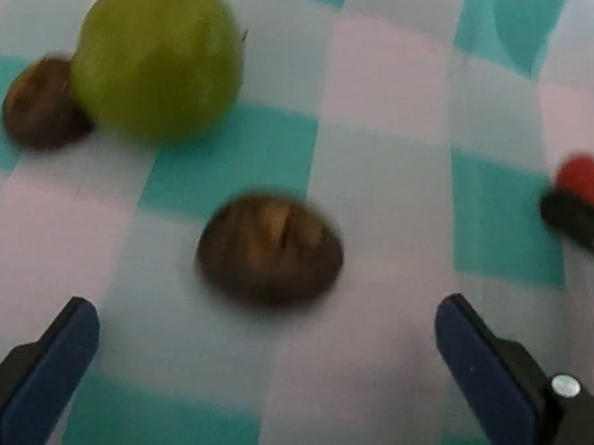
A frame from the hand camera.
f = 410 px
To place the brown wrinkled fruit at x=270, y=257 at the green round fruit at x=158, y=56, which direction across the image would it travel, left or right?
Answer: Left
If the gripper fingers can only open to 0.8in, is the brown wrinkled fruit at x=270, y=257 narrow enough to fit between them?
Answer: No
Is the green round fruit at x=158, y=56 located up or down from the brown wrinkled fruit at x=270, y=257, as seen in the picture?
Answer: Up
